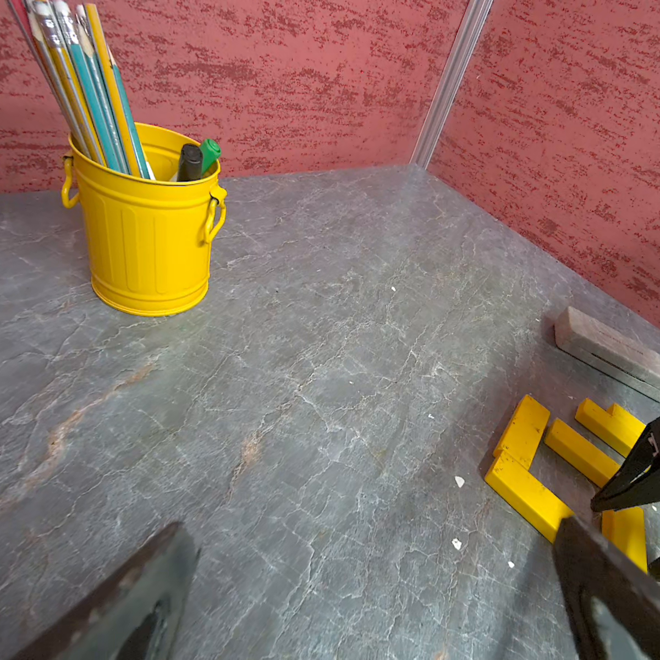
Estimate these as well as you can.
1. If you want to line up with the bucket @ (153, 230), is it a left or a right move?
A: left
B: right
A
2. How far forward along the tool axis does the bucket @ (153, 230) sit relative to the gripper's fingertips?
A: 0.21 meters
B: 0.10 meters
A
